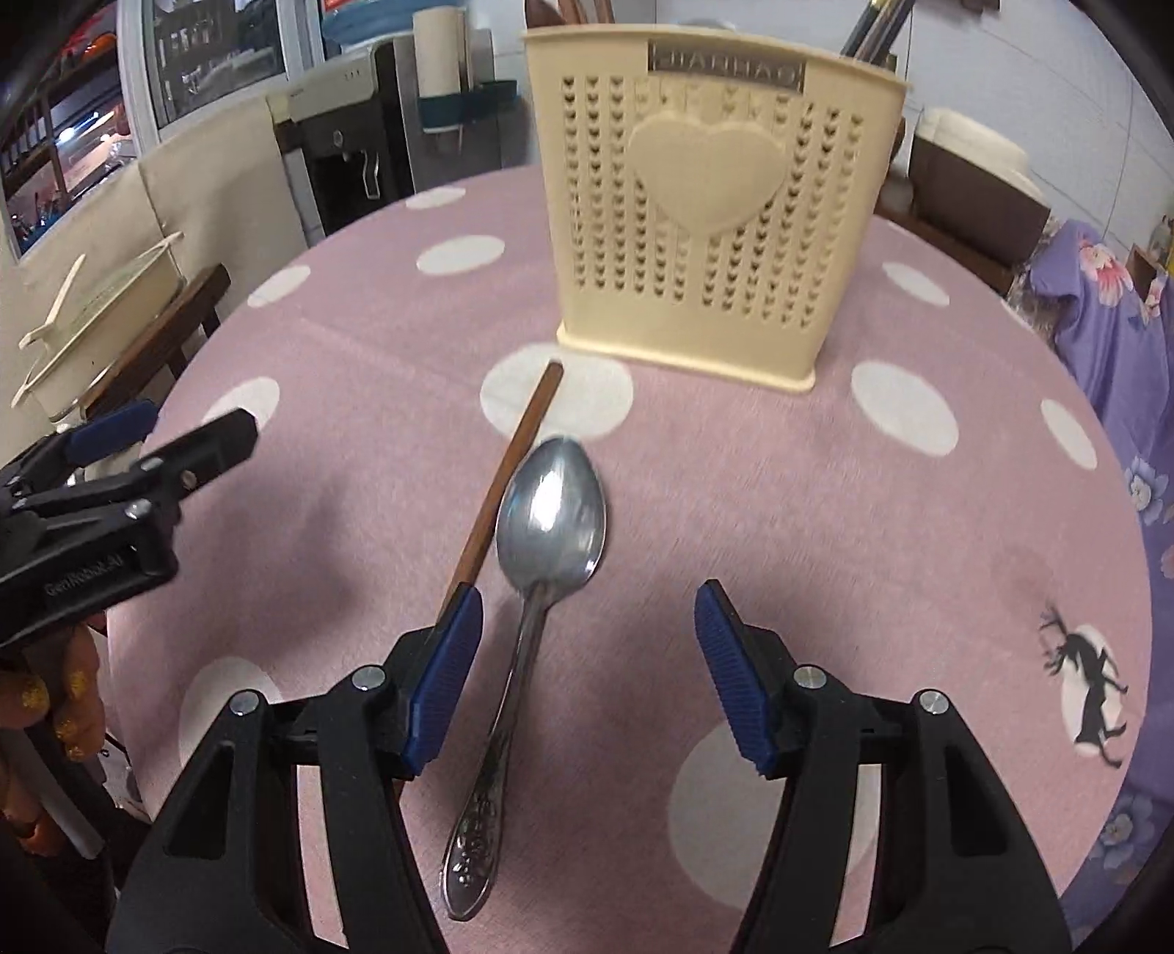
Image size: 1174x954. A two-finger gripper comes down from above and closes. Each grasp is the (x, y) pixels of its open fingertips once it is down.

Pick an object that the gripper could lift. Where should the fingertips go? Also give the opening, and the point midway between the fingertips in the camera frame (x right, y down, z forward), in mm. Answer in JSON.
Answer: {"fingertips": [[465, 544], [638, 513]], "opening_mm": 60, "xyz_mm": [-13, 19, 151]}

